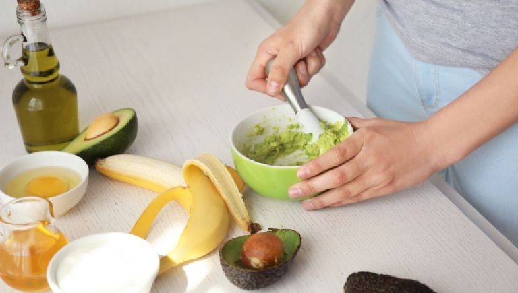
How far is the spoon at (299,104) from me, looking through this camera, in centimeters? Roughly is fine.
119 cm
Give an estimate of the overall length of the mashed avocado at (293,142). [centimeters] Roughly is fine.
12 cm
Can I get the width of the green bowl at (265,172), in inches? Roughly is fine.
5 in
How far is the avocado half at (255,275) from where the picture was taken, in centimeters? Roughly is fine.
100 cm
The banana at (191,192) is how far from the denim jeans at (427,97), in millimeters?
386 mm
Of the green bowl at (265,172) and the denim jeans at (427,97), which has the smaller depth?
the green bowl
